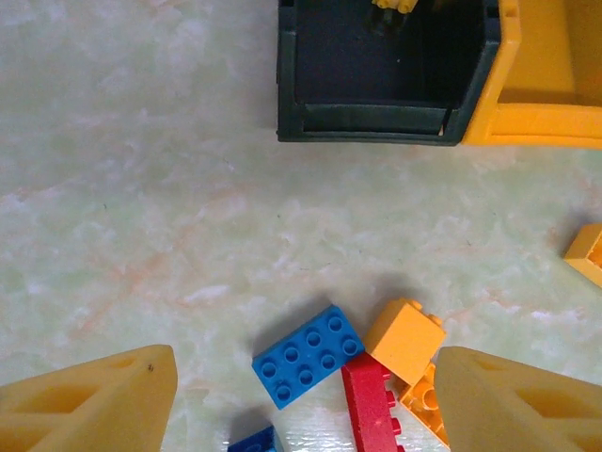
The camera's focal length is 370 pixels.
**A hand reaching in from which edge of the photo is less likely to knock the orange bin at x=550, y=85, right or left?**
Left.

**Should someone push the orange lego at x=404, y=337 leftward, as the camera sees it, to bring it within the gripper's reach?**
Yes.

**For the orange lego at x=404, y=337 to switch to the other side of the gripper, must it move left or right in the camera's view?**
Left.

